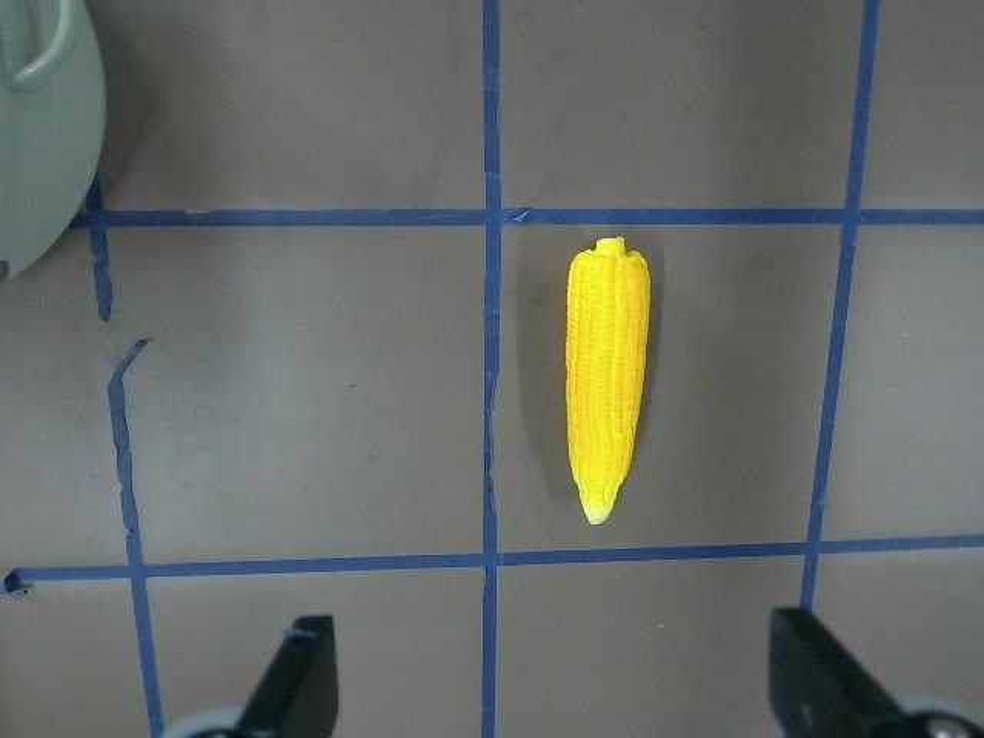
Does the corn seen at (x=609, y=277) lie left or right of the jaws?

Right.

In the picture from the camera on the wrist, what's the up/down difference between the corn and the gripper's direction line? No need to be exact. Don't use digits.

Nine centimetres up.

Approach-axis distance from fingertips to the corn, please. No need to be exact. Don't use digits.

Twenty-seven centimetres.

